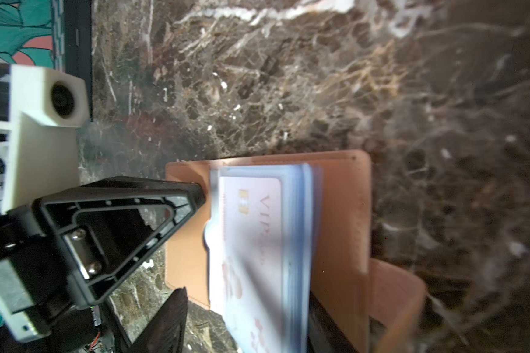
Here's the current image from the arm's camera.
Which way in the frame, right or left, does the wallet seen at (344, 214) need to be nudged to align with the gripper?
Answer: Left.
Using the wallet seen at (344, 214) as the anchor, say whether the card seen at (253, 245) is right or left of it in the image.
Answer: Left.
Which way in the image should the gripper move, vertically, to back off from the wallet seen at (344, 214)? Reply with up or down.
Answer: Down.
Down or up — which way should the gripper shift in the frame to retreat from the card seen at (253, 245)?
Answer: Down.
